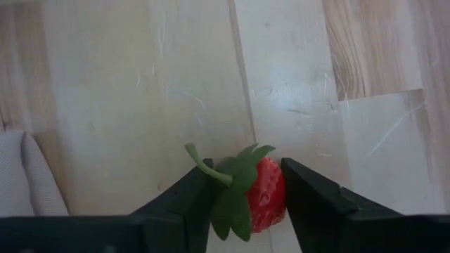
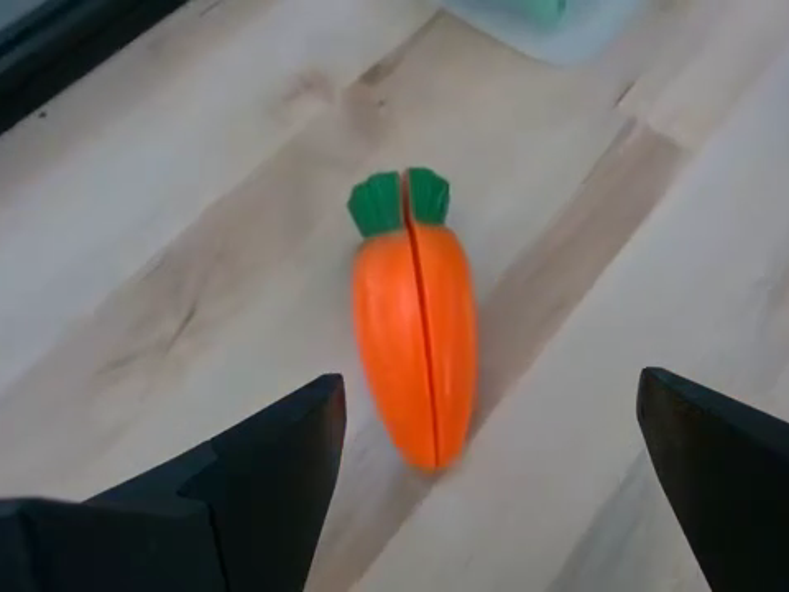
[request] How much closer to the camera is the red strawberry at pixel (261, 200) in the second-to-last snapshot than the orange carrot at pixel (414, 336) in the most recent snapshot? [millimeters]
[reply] 58 mm
